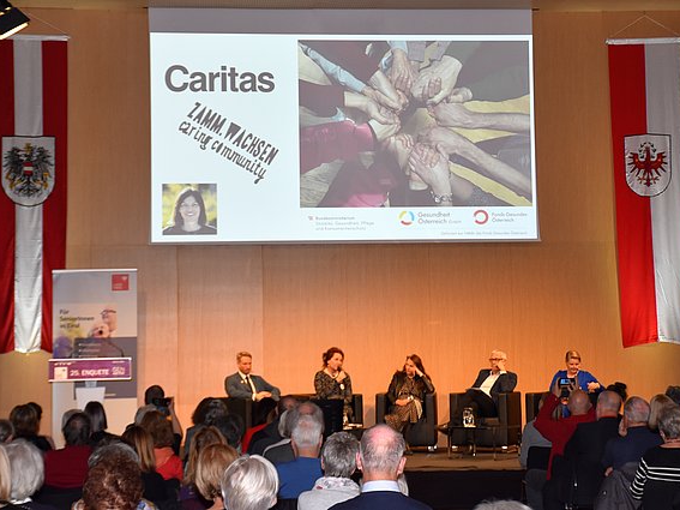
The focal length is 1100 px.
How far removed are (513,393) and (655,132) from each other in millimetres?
3487

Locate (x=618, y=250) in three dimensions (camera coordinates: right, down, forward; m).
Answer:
(3.08, -0.05, 12.09)

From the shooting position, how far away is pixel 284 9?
1186cm

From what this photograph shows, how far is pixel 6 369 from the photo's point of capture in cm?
1179

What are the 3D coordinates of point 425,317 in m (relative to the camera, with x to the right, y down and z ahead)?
(0.93, 0.68, 12.04)

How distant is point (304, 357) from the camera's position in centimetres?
1197

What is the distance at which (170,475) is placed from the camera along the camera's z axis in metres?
5.55

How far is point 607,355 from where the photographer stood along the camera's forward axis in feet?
39.8

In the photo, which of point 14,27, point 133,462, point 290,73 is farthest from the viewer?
point 290,73

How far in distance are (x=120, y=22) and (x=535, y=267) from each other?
5301 millimetres

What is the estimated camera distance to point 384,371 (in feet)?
39.3

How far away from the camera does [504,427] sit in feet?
35.1

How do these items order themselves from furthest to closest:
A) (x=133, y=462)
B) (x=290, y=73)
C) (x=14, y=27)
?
1. (x=290, y=73)
2. (x=14, y=27)
3. (x=133, y=462)

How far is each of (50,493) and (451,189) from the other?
24.0 ft

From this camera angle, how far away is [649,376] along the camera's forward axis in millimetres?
12108

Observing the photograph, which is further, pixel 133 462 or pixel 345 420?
pixel 345 420

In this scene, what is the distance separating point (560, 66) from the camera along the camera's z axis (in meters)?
12.3

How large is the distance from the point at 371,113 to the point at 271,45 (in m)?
1.29

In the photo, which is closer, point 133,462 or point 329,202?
point 133,462

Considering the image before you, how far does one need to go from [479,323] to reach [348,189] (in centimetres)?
207

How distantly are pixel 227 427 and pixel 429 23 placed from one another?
7170mm

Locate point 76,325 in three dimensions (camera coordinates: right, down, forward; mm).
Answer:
(-2546, 683, 10681)
